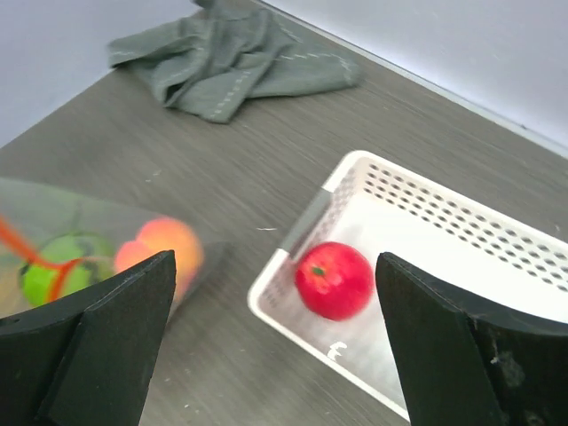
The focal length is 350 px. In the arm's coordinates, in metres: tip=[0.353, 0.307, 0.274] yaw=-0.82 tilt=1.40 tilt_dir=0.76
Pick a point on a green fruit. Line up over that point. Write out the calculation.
Green fruit: at (72, 246)
Spot straight below the gripper: (293, 338)
Error right in the picture ≈ -0.191 m
Error up in the picture ≈ 0.071 m
Picture right, in the arm's axes = (cos(yaw), sin(yaw)) = (cos(-0.82), sin(-0.82)) = (0.682, -0.731)
Picture up, in the arm's axes = (-sin(yaw), cos(yaw)) = (0.731, 0.682)
Move = error right · picture right + error up · picture up = -0.191 · (0.682, -0.731) + 0.071 · (0.731, 0.682) = (-0.078, 0.188) m
New position = tip + move = (0.353, 0.307) + (-0.078, 0.188) = (0.275, 0.495) m
Length of the move = √((-0.078)² + 0.188²) = 0.204 m
Lined up before moving (within 0.02 m)? 0.204 ≥ 0.02, so no
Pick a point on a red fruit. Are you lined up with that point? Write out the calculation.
Red fruit: at (334, 274)
Spot straight below the gripper: (293, 338)
Error right in the picture ≈ 0.040 m
Error up in the picture ≈ 0.060 m
Picture right, in the arm's axes = (cos(yaw), sin(yaw)) = (cos(-0.82), sin(-0.82)) = (0.682, -0.731)
Picture up, in the arm's axes = (-sin(yaw), cos(yaw)) = (0.731, 0.682)
Move = error right · picture right + error up · picture up = 0.040 · (0.682, -0.731) + 0.060 · (0.731, 0.682) = (0.071, 0.012) m
New position = tip + move = (0.353, 0.307) + (0.071, 0.012) = (0.424, 0.319) m
Length of the move = √(0.071² + 0.012²) = 0.072 m
Lined up (within 0.02 m)? 0.072 ≥ 0.02, so no
